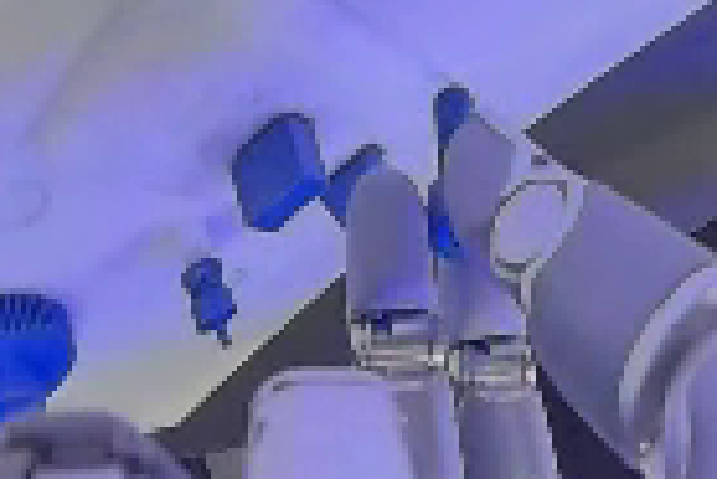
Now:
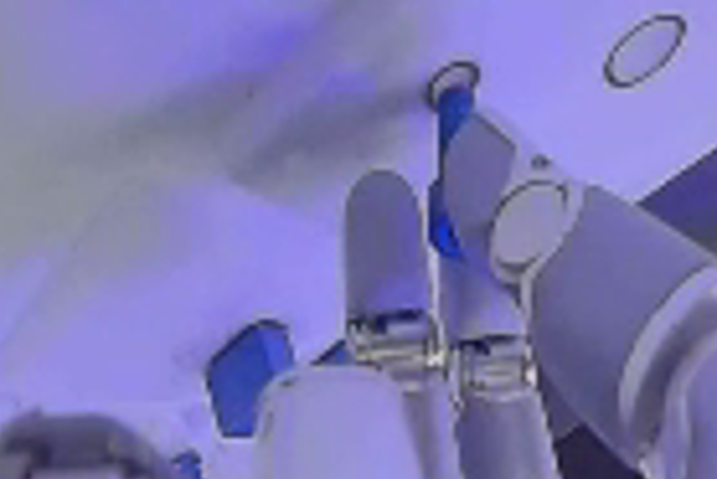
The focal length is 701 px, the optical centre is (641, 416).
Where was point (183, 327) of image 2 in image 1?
[211, 113]
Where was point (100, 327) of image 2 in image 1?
[131, 107]
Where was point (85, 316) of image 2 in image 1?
[117, 93]
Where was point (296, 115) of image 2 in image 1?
out of view
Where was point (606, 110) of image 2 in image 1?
out of view
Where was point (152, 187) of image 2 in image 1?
out of view
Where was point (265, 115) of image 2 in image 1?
out of view
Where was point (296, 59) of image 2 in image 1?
out of view
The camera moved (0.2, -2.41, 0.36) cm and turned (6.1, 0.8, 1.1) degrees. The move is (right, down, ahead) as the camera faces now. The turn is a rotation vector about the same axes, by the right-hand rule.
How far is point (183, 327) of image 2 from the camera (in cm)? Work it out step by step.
Match in image 1: (211, 113)
Lens distortion: too large to triangulate
Depth by eye ≈ 14.7 cm
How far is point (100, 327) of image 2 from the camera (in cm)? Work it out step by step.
Match in image 1: (131, 107)
Lens distortion: too large to triangulate
Depth by eye ≈ 12.7 cm
